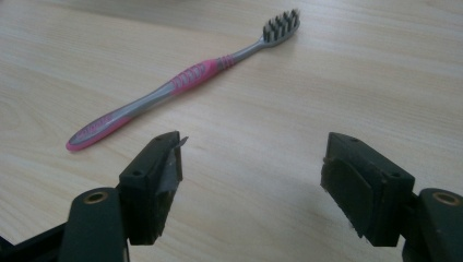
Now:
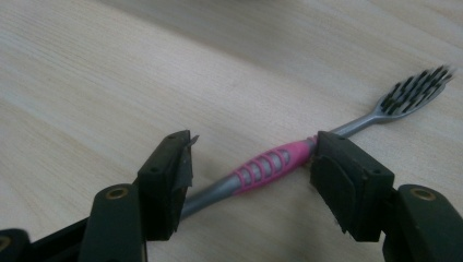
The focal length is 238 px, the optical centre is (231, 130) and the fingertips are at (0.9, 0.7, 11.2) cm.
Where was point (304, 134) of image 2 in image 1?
[214, 58]
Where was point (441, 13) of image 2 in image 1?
out of view
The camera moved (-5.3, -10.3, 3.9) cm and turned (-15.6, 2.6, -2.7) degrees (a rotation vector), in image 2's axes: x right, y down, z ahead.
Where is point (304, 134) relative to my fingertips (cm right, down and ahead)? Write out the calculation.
In image 1: (214, 58)
Lens distortion: small
Corrected for the turn = (214, 58) rotated by (15.6, -2.6, 2.7) degrees = (206, -23)
Disparity in y = -23 - 134 = -157 px
Pixels from centre = -23 - 130 = -153 px
Depth = (focal length · move down - pixels from centre · move ahead) / disparity = (238 · (-10.3) - (-153) · 3.9) / (-157) = (-2451.4 - (-596.7)) / (-157) = -1854.7 / (-157) = 11.8 cm
Right of the camera = (x - centre x) · depth / focal length = (304 - 231) · 11.8 / 238 = 3.6 cm
Down from the camera = (y - centre y) · depth / focal length = (134 - 130) · 11.8 / 238 = 0.2 cm
From the fingertips = (right, down, depth) - fingertips = (3.6, 0.2, 11.8) - (0.9, 0.7, 11.2) = (2.7, -0.5, 0.6) cm
Would the fingertips close on that exact spot? maybe
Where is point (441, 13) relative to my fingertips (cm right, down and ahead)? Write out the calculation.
In image 1: out of view, so can't triangulate
Depth ≈ 12.2 cm
Right of the camera = (x - centre x) · depth / focal length = (441 - 231) · 12.2 / 238 = 10.8 cm
Down from the camera = (y - centre y) · depth / focal length = (13 - 130) · 12.2 / 238 = -6.0 cm
From the fingertips = (right, down, depth) - fingertips = (10.8, -6.0, 12.2) - (0.9, 0.7, 11.2) = (9.9, -6.7, 1.0) cm
Would the fingertips close on that exact spot? no
